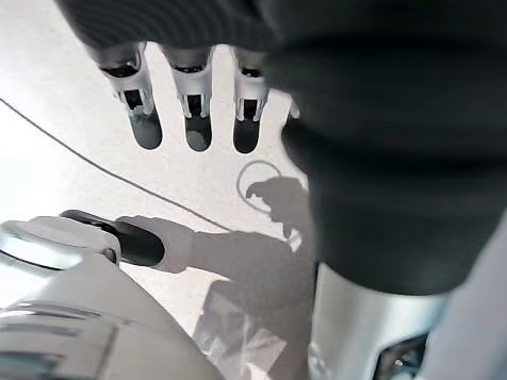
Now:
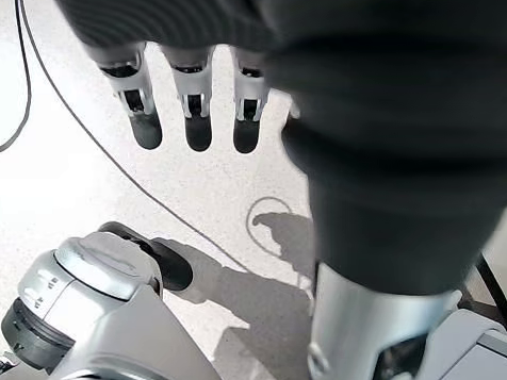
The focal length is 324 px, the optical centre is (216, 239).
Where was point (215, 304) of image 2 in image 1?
[198, 271]
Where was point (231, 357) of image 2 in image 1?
[220, 316]
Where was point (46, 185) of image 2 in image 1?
out of view
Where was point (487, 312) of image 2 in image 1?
hidden
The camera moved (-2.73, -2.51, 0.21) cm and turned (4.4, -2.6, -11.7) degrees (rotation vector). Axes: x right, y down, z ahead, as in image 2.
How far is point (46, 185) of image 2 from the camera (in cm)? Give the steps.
In image 1: out of view, so can't triangulate
Depth by eye: about 57.8 cm
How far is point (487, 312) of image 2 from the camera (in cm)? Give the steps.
In image 1: hidden, so can't triangulate
Depth by eye: about 76.6 cm
